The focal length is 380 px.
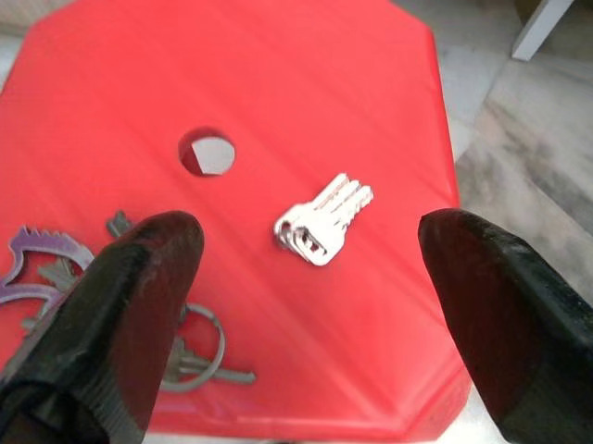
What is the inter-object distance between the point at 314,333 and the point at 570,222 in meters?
0.684

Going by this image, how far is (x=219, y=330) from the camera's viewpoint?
0.155 meters

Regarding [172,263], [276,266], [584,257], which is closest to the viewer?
[172,263]

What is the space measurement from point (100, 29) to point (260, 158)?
146 mm

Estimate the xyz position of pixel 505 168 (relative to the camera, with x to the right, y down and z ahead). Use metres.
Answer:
(0.392, -0.096, 0.693)

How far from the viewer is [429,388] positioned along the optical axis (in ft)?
0.470

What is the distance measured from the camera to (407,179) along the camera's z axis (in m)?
0.182

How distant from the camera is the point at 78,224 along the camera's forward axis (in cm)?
17.7

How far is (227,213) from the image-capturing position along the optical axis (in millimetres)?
176

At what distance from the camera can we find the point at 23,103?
0.209 meters

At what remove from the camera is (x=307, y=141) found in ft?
0.635

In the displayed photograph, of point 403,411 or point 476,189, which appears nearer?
point 403,411

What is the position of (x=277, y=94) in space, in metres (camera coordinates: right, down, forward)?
(-0.011, -0.070, 0.208)

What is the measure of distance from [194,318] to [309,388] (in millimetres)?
56

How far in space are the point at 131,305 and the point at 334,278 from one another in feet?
0.362

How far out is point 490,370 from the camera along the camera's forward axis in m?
0.070

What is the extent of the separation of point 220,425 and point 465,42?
0.934 metres

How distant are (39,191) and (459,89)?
798mm

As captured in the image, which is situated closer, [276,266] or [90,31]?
[276,266]

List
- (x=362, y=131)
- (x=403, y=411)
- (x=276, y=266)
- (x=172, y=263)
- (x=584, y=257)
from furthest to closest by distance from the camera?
(x=584, y=257) > (x=362, y=131) > (x=276, y=266) > (x=403, y=411) > (x=172, y=263)

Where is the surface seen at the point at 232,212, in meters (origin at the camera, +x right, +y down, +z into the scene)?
(-0.031, -0.004, 0.177)

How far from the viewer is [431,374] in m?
0.146

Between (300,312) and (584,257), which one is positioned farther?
(584,257)
